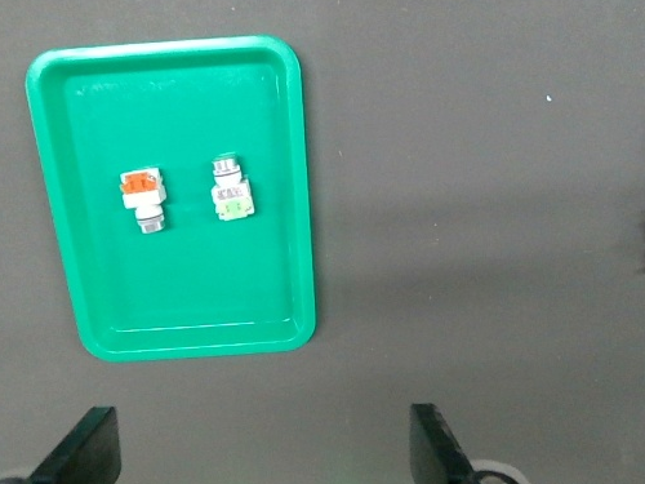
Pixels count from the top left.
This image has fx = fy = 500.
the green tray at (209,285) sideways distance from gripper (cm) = left by 9.1
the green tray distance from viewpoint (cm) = 56.8
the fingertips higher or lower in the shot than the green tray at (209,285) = lower
